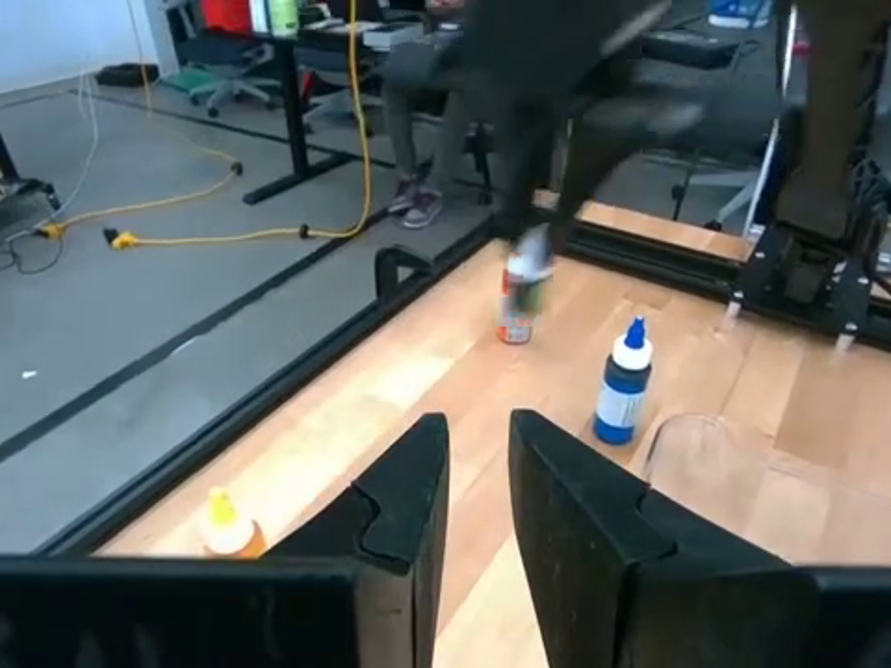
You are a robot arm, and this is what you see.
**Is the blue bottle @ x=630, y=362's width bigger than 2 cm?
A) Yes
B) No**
A

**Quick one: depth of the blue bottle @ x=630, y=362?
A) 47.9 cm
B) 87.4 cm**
A

